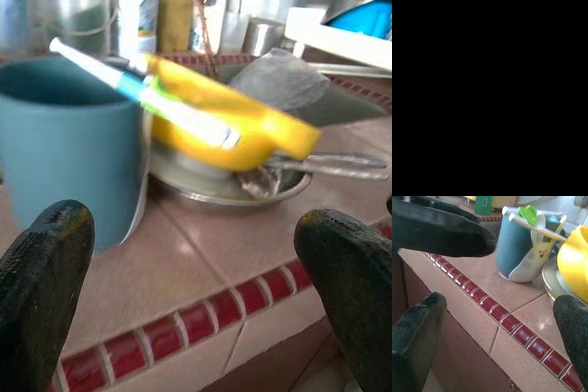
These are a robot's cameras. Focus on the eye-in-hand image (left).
Q: Depth reading at point (177, 343) in cm? Digits only.
A: 15.7
Q: Ranking point (175, 249) and the cup at pixel (65, 147) by distance from the camera, which comes out farther?
A: point (175, 249)
Q: Looking at this photo, what's the depth of point (79, 253) in cm? Digits only.
A: 8.5
Q: distance camera point (50, 119)
Measure in cm. Digits only.
A: 12.0
Q: I need the actual distance from point (79, 253) to point (177, 343), not the on-screen one. Measure in cm. Digits only.
A: 9.4
Q: quick check: point (180, 18) or point (162, 346) closer to cam?
A: point (162, 346)
Q: How far does the camera sit from point (122, 172) in cm? Digits only.
A: 15.3
Q: Calculate the distance from point (180, 18) to the cup at pixel (65, 147). Measure in cm. Digits only.
A: 58.5
